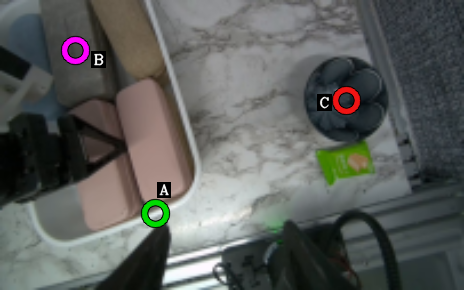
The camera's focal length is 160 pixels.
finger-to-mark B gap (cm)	32.1
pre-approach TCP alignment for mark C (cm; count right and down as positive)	(19.7, -2.5)
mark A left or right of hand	left
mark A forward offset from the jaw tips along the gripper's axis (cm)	9.6
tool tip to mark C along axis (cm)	20.9
